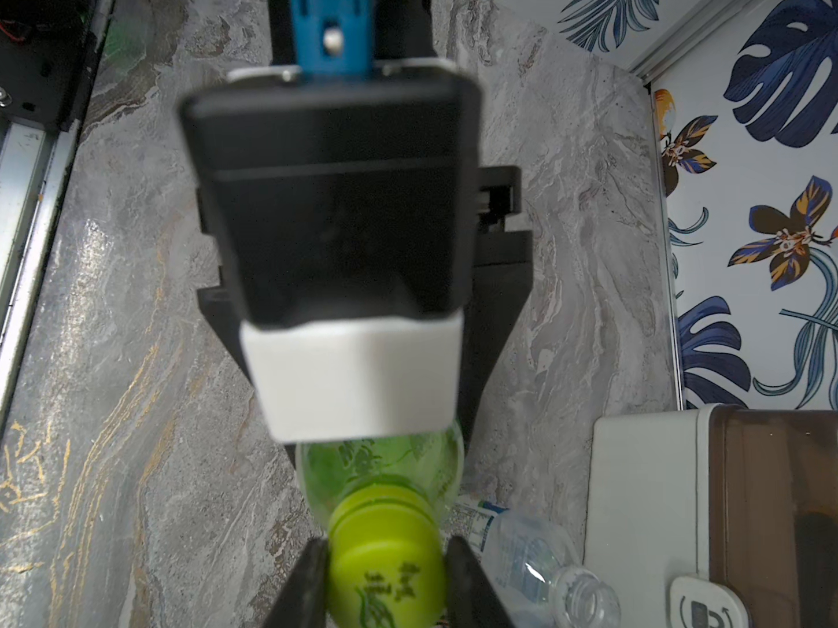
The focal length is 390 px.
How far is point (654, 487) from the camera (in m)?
0.381
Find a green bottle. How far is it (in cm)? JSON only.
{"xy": [381, 487], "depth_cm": 9.6}
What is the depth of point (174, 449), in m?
0.306
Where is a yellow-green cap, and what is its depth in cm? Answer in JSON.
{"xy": [385, 586], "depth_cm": 8.3}
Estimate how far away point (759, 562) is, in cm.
30.3
